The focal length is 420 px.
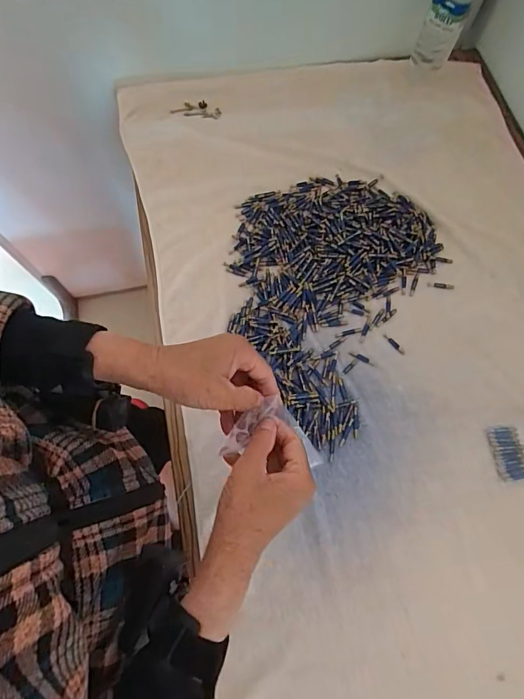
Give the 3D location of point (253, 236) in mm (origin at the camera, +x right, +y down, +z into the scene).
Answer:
(-12, -176, 639)

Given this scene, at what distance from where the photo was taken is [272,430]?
0.370 meters

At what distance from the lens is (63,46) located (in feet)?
2.255

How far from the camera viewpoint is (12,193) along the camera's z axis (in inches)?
38.80

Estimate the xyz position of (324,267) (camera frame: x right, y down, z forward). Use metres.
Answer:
(0.095, -0.124, 0.618)

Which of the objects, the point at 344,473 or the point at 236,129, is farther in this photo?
the point at 236,129

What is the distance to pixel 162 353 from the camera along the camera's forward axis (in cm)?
34.0

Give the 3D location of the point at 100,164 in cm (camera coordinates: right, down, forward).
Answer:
(-37.8, -43.6, 97.7)

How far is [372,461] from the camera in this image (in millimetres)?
547

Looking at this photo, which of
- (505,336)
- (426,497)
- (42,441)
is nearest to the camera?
(42,441)

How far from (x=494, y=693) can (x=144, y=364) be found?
0.525 metres

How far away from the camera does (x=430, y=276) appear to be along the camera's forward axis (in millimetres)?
628

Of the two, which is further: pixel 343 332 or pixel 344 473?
pixel 343 332

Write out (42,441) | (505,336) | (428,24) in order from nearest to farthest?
(42,441) → (505,336) → (428,24)

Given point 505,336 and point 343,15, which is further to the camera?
point 343,15

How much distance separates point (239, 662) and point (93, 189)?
39.61 inches

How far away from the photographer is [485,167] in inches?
26.21

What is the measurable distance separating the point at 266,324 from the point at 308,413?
136 millimetres

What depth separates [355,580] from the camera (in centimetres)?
50.2

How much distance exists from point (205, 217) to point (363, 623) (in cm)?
58.6

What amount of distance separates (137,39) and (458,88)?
1.873 ft

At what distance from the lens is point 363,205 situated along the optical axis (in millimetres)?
656

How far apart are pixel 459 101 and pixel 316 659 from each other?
0.873m
